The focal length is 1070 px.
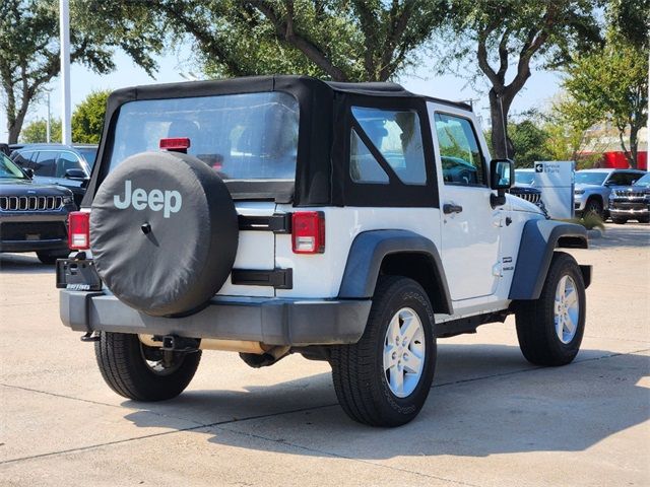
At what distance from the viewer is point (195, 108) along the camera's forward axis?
6.46 m

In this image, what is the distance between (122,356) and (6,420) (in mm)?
785

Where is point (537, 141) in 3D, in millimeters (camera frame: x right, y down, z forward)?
(14347, -6883, 72375)

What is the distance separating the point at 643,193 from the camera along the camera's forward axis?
106 feet

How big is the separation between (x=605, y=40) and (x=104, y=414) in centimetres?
2229

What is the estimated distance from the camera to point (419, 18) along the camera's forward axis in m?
23.8

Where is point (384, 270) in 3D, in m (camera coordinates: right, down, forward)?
(0.37, 0.17, 6.64)

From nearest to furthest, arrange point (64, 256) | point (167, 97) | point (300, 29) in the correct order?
point (167, 97) → point (64, 256) → point (300, 29)

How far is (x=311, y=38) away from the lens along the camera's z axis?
944 inches

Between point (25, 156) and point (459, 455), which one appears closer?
point (459, 455)

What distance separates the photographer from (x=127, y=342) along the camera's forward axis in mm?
6730

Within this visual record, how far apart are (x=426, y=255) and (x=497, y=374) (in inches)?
73.4

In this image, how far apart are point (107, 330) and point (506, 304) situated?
10.3 feet

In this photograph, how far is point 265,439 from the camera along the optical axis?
5969 mm

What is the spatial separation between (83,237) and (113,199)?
71 centimetres

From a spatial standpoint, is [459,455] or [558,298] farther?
[558,298]

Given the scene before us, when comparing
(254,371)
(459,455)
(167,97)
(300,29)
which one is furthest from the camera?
(300,29)

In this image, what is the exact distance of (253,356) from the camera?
6.71 meters

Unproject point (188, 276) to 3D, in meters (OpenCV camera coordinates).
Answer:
(-0.72, 0.17, 5.63)

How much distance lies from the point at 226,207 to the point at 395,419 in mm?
1561

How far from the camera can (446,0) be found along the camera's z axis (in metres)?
23.9

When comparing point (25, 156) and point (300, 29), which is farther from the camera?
point (300, 29)

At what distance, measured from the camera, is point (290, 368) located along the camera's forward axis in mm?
8258
